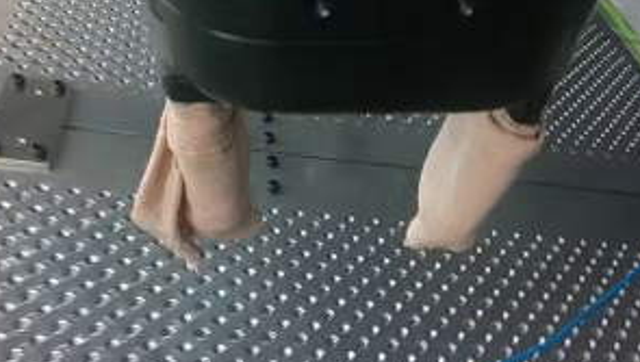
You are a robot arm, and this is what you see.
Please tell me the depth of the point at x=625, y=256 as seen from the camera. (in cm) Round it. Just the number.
55
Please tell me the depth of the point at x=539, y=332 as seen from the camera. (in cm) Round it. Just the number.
46
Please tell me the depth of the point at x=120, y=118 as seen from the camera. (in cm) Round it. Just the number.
52
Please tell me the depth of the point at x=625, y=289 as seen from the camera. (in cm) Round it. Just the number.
52
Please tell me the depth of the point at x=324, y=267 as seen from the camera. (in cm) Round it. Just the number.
46
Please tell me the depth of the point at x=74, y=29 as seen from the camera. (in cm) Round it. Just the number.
59
